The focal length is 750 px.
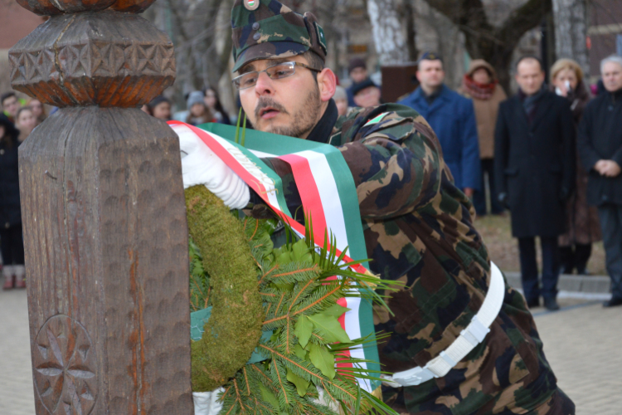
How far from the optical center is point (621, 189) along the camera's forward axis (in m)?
6.74

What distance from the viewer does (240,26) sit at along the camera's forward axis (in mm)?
2391

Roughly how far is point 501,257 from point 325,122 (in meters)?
7.20

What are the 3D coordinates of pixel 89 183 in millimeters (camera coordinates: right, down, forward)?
(-406, -45, 1373)

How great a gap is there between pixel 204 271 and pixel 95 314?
1.87ft

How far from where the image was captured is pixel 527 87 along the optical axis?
23.1 feet

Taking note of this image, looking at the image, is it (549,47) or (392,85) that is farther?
(549,47)

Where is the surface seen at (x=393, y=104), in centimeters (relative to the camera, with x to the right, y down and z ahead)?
(26, -32, 234)

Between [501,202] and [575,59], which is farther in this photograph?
[575,59]

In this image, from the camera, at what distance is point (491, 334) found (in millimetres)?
2348

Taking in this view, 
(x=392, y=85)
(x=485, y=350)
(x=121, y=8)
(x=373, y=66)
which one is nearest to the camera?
(x=121, y=8)

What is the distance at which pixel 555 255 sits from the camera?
6992mm

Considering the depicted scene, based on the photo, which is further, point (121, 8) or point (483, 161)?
point (483, 161)

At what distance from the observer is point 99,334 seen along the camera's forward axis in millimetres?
1361

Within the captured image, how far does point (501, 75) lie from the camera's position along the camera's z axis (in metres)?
16.9

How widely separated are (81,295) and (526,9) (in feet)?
52.8

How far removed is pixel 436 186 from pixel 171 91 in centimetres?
2130

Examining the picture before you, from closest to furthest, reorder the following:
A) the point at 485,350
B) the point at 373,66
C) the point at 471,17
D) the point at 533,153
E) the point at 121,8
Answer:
the point at 121,8
the point at 485,350
the point at 533,153
the point at 471,17
the point at 373,66

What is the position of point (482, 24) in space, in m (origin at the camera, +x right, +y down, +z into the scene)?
(3.66, -3.90, 15.94)

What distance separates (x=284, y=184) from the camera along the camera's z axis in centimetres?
175

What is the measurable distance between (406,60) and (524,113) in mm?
4146

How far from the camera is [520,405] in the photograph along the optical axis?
7.69 feet

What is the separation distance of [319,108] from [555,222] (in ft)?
16.4
